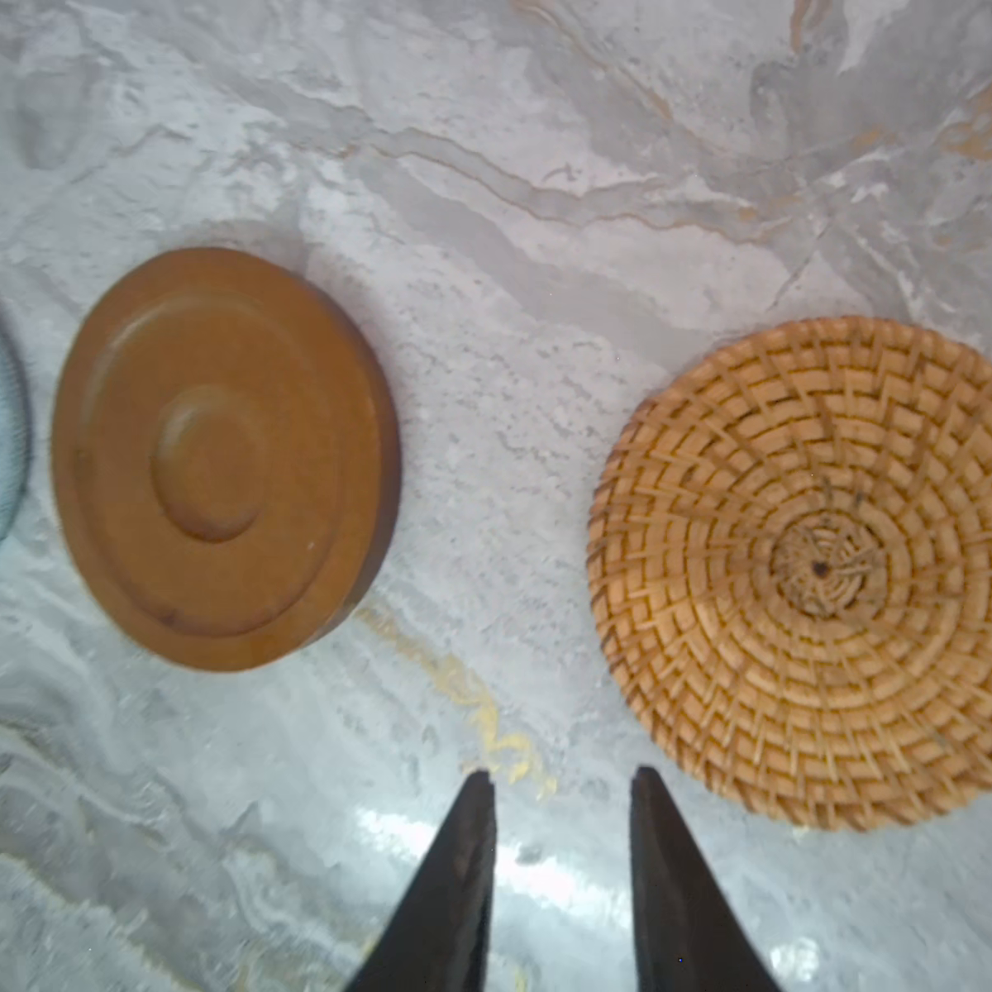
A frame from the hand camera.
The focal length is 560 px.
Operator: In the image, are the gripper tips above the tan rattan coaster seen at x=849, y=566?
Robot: No
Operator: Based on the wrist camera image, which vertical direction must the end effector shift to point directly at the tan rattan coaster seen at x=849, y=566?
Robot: Up
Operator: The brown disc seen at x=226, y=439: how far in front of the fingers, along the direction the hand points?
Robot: Approximately 0.084 meters
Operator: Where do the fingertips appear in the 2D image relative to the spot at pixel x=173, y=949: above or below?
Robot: Above
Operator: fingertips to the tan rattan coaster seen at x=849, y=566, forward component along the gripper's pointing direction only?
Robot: Approximately 0.042 meters
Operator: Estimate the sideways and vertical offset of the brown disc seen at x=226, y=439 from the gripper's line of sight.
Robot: Left: 0.091 meters, up: 0.027 meters
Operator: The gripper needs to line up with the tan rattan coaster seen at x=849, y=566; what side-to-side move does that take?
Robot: Right: 0.067 meters
